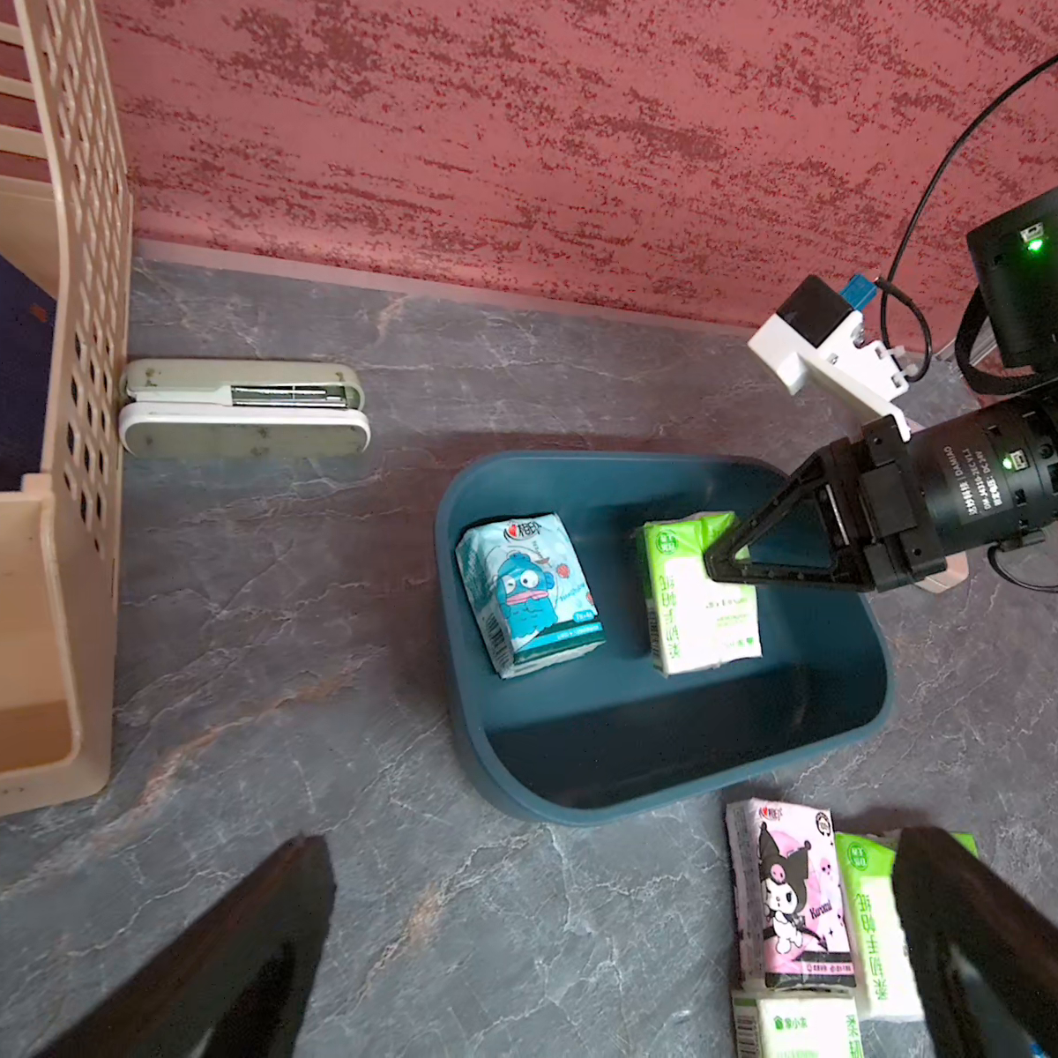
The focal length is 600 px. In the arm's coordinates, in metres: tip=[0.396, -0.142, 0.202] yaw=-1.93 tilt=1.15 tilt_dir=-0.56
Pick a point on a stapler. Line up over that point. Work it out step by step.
Stapler: at (244, 407)
Going straight down, the gripper lands at: (414, 941)
Offset right in the picture ≈ -0.125 m
Offset up in the picture ≈ 0.198 m
Picture right, in the arm's axes = (cos(yaw), sin(yaw)) = (cos(-1.93), sin(-1.93)) = (-0.352, -0.936)
Picture up, in the arm's axes = (-sin(yaw), cos(yaw)) = (0.936, -0.352)
Move = offset right × picture right + offset up × picture up = -0.125 × (-0.352, -0.936) + 0.198 × (0.936, -0.352) = (0.229, 0.047) m
New position = tip + move = (0.396, -0.142) + (0.229, 0.047) = (0.625, -0.095) m
Length of the move = √(0.229² + 0.047²) = 0.234 m
Already lined up (within 0.02 m)? 0.234 ≥ 0.02, so no
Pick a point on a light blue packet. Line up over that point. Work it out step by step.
Light blue packet: at (531, 592)
Going straight down, the gripper lands at: (414, 941)
Offset right in the picture ≈ 0.023 m
Offset up in the picture ≈ 0.133 m
Picture right, in the arm's axes = (cos(yaw), sin(yaw)) = (cos(-1.93), sin(-1.93)) = (-0.352, -0.936)
Picture up, in the arm's axes = (-sin(yaw), cos(yaw)) = (0.936, -0.352)
Move = offset right × picture right + offset up × picture up = 0.023 × (-0.352, -0.936) + 0.133 × (0.936, -0.352) = (0.116, -0.068) m
New position = tip + move = (0.396, -0.142) + (0.116, -0.068) = (0.512, -0.210) m
Length of the move = √(0.116² + (-0.068)²) = 0.134 m
Already lined up (within 0.02 m)? 0.134 ≥ 0.02, so no
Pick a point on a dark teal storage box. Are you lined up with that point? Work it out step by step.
Dark teal storage box: at (654, 795)
Going straight down, the gripper lands at: (414, 941)
Offset right in the picture ≈ 0.072 m
Offset up in the picture ≈ 0.043 m
Picture right, in the arm's axes = (cos(yaw), sin(yaw)) = (cos(-1.93), sin(-1.93)) = (-0.352, -0.936)
Picture up, in the arm's axes = (-sin(yaw), cos(yaw)) = (0.936, -0.352)
Move = offset right × picture right + offset up × picture up = 0.072 × (-0.352, -0.936) + 0.043 × (0.936, -0.352) = (0.015, -0.083) m
New position = tip + move = (0.396, -0.142) + (0.015, -0.083) = (0.411, -0.225) m
Length of the move = √(0.015² + (-0.083)²) = 0.084 m
Lined up (within 0.02 m)? 0.084 ≥ 0.02, so no
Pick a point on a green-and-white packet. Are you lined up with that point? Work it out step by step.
Green-and-white packet: at (694, 623)
Going straight down, the gripper lands at: (414, 941)
Offset right in the picture ≈ 0.108 m
Offset up in the picture ≈ 0.130 m
Picture right, in the arm's axes = (cos(yaw), sin(yaw)) = (cos(-1.93), sin(-1.93)) = (-0.352, -0.936)
Picture up, in the arm's axes = (-sin(yaw), cos(yaw)) = (0.936, -0.352)
Move = offset right × picture right + offset up × picture up = 0.108 × (-0.352, -0.936) + 0.130 × (0.936, -0.352) = (0.084, -0.147) m
New position = tip + move = (0.396, -0.142) + (0.084, -0.147) = (0.480, -0.289) m
Length of the move = √(0.084² + (-0.147)²) = 0.169 m
Lined up (within 0.02 m)? 0.169 ≥ 0.02, so no
